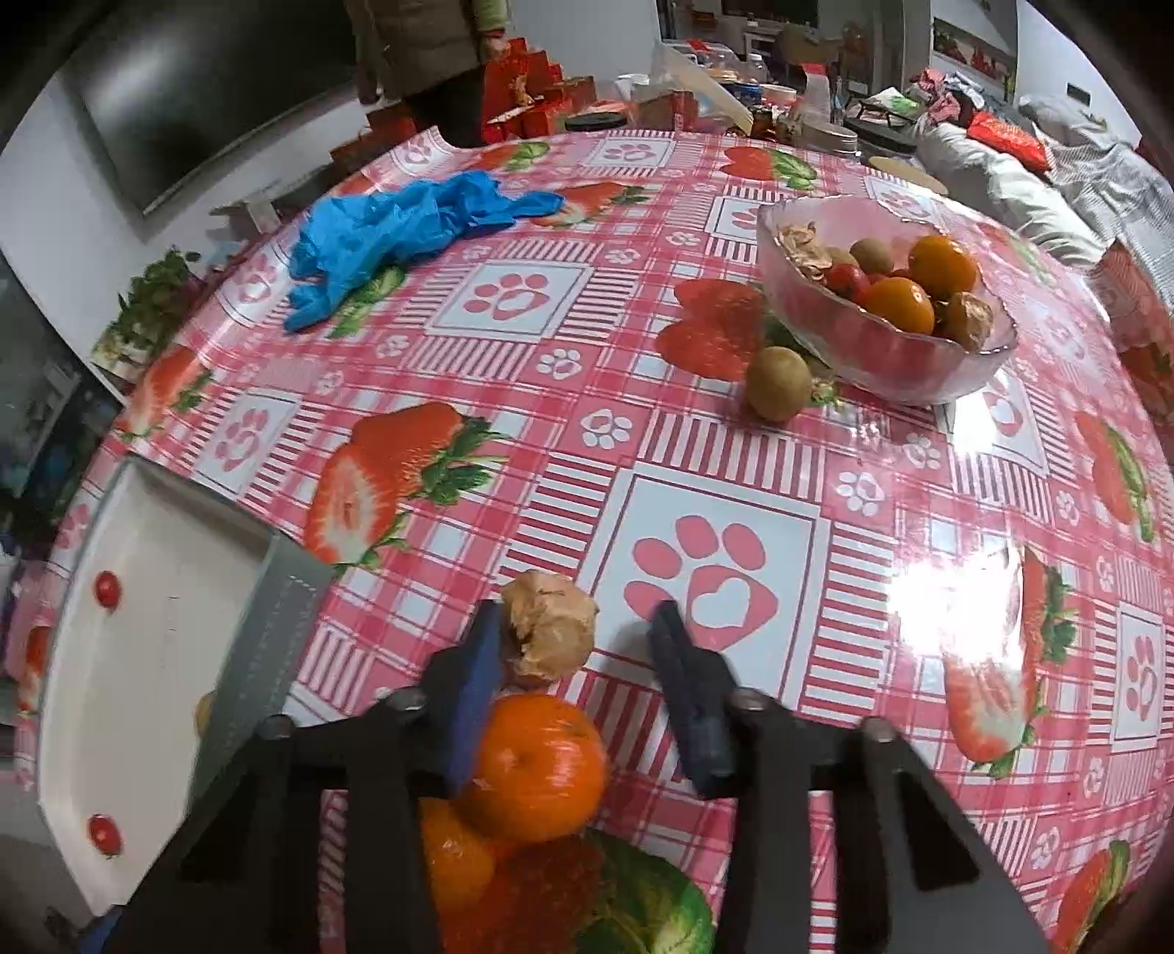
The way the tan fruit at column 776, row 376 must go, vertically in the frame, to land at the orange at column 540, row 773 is down.
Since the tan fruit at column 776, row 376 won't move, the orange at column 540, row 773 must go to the right in the image to meet it.
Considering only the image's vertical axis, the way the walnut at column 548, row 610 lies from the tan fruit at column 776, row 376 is down.
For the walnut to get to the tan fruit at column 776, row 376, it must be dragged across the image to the right.
